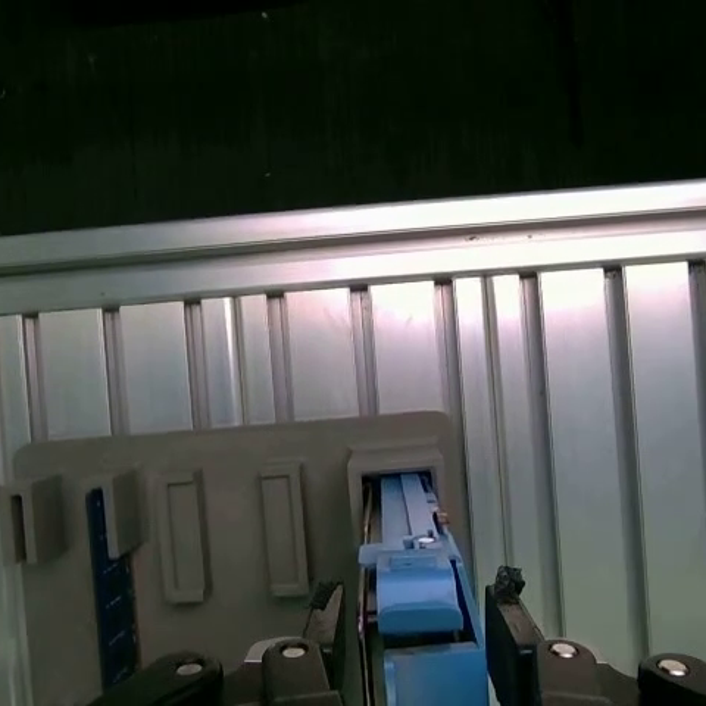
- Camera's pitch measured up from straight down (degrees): 3
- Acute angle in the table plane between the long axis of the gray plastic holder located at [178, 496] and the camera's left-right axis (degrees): 85
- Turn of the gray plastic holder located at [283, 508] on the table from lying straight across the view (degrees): 86
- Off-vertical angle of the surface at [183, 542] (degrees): 86
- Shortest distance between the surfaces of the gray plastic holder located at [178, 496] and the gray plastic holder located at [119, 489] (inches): 0.3
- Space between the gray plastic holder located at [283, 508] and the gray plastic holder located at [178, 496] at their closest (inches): 1.0
